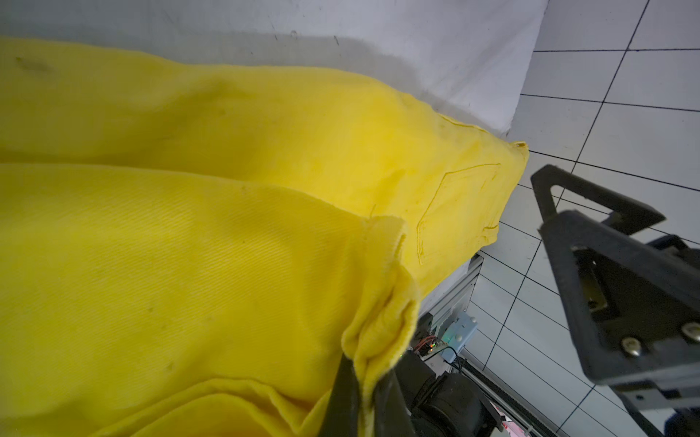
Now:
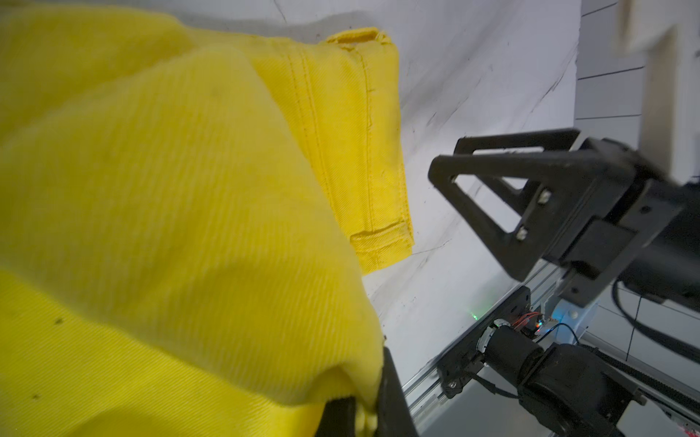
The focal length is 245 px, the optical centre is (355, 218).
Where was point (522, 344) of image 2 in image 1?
[420, 371]
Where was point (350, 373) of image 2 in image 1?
moved
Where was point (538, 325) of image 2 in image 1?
[432, 345]
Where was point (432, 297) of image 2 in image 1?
hidden
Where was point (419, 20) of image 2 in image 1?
[398, 67]
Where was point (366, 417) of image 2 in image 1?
moved
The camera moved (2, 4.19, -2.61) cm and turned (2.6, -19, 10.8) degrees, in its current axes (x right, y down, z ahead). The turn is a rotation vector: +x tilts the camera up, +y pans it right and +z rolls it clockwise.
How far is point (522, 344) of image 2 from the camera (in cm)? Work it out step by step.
Same point in image 1: (420, 371)
Lens distortion: small, but non-square pixels can throw off triangulation
Depth by eye ≈ 32.5 cm
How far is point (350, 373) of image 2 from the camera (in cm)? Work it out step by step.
Same point in image 1: it moved, so can't triangulate
Depth by eye ≈ 7.3 cm
